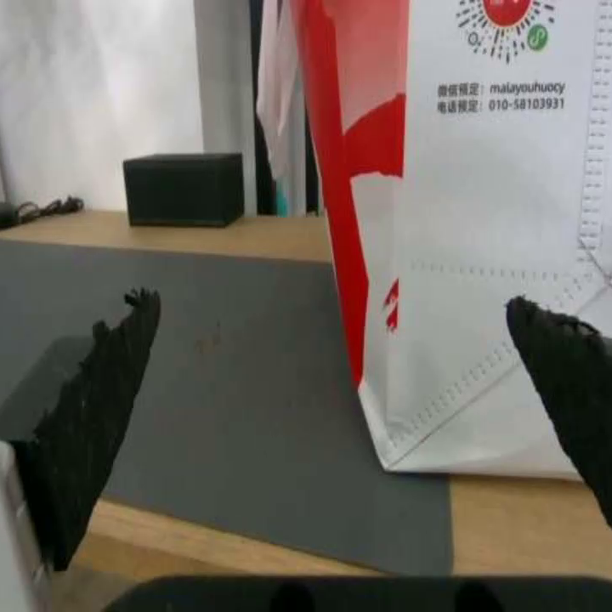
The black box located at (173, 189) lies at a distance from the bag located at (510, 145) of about 67.7 centimeters.
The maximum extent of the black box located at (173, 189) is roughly 22.5 centimeters.
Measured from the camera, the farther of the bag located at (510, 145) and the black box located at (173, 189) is the black box.
